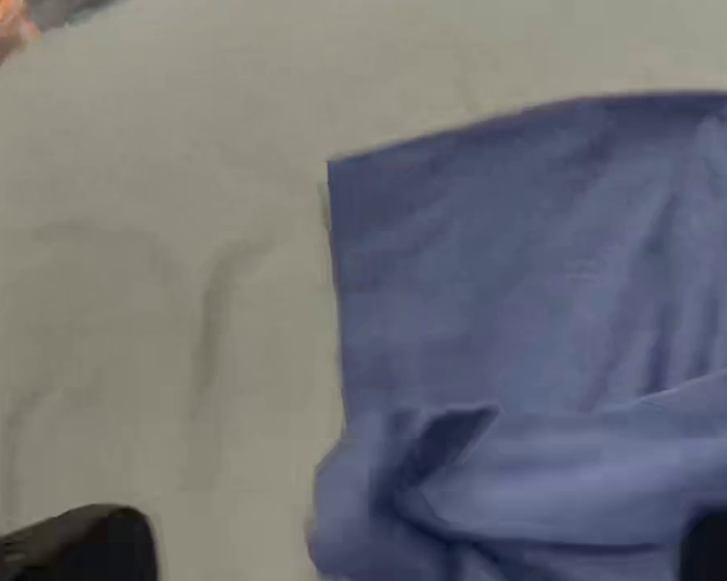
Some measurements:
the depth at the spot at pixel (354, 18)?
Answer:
44.1 cm.
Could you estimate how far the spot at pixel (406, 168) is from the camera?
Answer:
That's 26.6 cm.
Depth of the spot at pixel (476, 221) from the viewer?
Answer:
Roughly 23.7 cm from the viewpoint.
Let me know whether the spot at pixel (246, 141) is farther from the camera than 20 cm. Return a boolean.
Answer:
True
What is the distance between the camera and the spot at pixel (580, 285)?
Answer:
I'd say 20.4 cm.
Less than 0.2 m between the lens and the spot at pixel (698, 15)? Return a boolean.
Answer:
False
